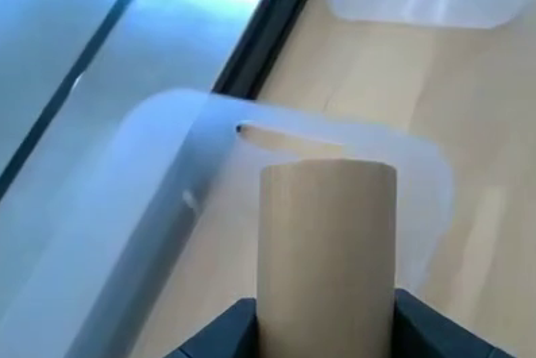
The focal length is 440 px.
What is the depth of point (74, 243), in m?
0.198
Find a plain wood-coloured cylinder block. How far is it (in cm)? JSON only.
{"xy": [326, 316], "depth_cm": 8.5}
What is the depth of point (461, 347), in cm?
7.3
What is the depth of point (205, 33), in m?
1.601
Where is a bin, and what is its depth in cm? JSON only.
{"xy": [164, 235], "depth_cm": 24.3}
